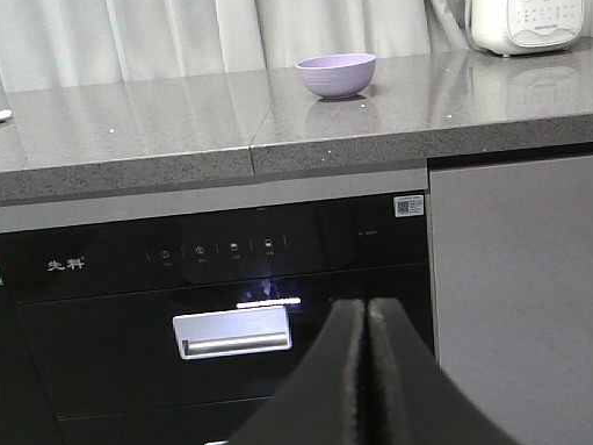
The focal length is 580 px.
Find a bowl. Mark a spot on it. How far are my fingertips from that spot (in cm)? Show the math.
Where the fingertips would meet: pixel (368, 342), depth ≈ 12.0 cm
Bowl: pixel (333, 77), depth ≈ 90.0 cm
Forward = object depth - fingertip depth = 90.0 - 12.0 = 78.0 cm
Right of the fingertips ≈ -5.4 cm
Down from the fingertips ≈ -21.8 cm
Straight-line distance = √(forward² + right² + down²) = √(78.0² + (-5.4)² + (-21.8)²) = 81.2 cm
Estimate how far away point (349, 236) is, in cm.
80.2
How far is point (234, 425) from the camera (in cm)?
91.7
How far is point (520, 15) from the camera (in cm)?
109.5
